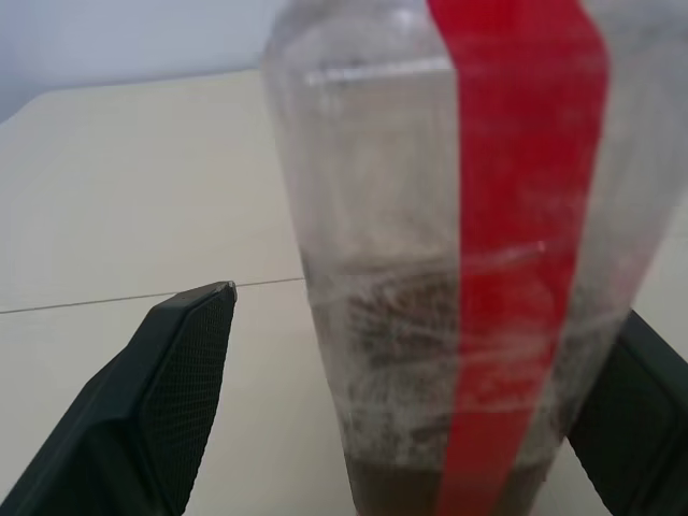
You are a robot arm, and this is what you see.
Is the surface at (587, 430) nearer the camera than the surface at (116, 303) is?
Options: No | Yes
Yes
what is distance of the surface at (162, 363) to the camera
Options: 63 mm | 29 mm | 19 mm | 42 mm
63 mm
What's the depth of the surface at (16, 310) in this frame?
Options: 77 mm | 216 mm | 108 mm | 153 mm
216 mm
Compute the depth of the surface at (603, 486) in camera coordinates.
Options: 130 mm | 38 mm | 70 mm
70 mm
